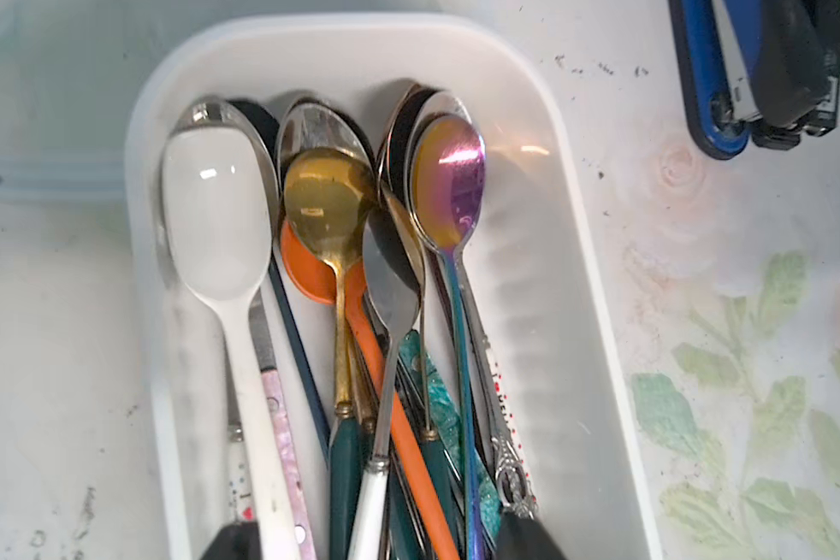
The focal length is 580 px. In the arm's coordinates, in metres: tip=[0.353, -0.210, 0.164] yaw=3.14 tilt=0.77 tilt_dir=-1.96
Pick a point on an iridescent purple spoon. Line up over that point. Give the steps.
Iridescent purple spoon: pixel (451, 179)
Spot straight below the gripper: (258, 420)
Error right in the picture ≈ 0.077 m
Error up in the picture ≈ 0.092 m
Picture right, in the arm's axes = (cos(yaw), sin(yaw)) = (cos(3.14), sin(3.14)) = (-1.000, 0.002)
Picture up, in the arm's axes = (-sin(yaw), cos(yaw)) = (-0.002, -1.000)
Move = error right · picture right + error up · picture up = 0.077 · (-1.000, 0.002) + 0.092 · (-0.002, -1.000) = (-0.077, -0.092) m
New position = tip + move = (0.353, -0.210) + (-0.077, -0.092) = (0.276, -0.302) m
Distance to move = √((-0.077)² + (-0.092)²) = 0.120 m
Lined up before the move (within 0.02 m)? 0.120 ≥ 0.02, so no
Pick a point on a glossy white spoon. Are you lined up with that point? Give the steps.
Glossy white spoon: pixel (217, 221)
Spot straight below the gripper: (258, 420)
Error right in the picture ≈ -0.021 m
Error up in the picture ≈ 0.068 m
Picture right, in the arm's axes = (cos(yaw), sin(yaw)) = (cos(3.14), sin(3.14)) = (-1.000, 0.002)
Picture up, in the arm's axes = (-sin(yaw), cos(yaw)) = (-0.002, -1.000)
Move = error right · picture right + error up · picture up = -0.021 · (-1.000, 0.002) + 0.068 · (-0.002, -1.000) = (0.021, -0.068) m
New position = tip + move = (0.353, -0.210) + (0.021, -0.068) = (0.374, -0.278) m
Distance to move = √(0.021² + (-0.068)²) = 0.071 m
Lined up (within 0.02 m)? 0.071 ≥ 0.02, so no
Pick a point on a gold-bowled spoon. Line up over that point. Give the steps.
Gold-bowled spoon: pixel (326, 199)
Spot straight below the gripper: (258, 420)
Error right in the picture ≈ 0.022 m
Error up in the picture ≈ 0.080 m
Picture right, in the arm's axes = (cos(yaw), sin(yaw)) = (cos(3.14), sin(3.14)) = (-1.000, 0.002)
Picture up, in the arm's axes = (-sin(yaw), cos(yaw)) = (-0.002, -1.000)
Move = error right · picture right + error up · picture up = 0.022 · (-1.000, 0.002) + 0.080 · (-0.002, -1.000) = (-0.022, -0.080) m
New position = tip + move = (0.353, -0.210) + (-0.022, -0.080) = (0.331, -0.290) m
Distance to move = √((-0.022)² + (-0.080)²) = 0.083 m
Lined up before the move (within 0.02 m)? 0.083 ≥ 0.02, so no
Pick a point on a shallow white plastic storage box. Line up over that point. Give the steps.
Shallow white plastic storage box: pixel (330, 29)
Spot straight below the gripper: (258, 420)
Error right in the picture ≈ 0.014 m
Error up in the picture ≈ 0.133 m
Picture right, in the arm's axes = (cos(yaw), sin(yaw)) = (cos(3.14), sin(3.14)) = (-1.000, 0.002)
Picture up, in the arm's axes = (-sin(yaw), cos(yaw)) = (-0.002, -1.000)
Move = error right · picture right + error up · picture up = 0.014 · (-1.000, 0.002) + 0.133 · (-0.002, -1.000) = (-0.014, -0.133) m
New position = tip + move = (0.353, -0.210) + (-0.014, -0.133) = (0.339, -0.343) m
Distance to move = √((-0.014)² + (-0.133)²) = 0.134 m
Lined up before the move (within 0.02 m)? 0.134 ≥ 0.02, so no
